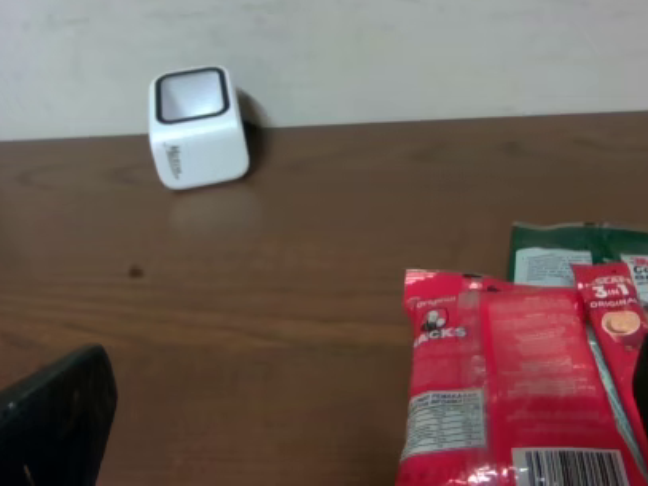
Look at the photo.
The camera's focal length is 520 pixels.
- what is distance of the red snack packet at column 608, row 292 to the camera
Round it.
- 28 cm
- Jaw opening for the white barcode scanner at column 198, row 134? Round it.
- 9 cm
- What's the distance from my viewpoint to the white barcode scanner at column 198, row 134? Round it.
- 48 cm
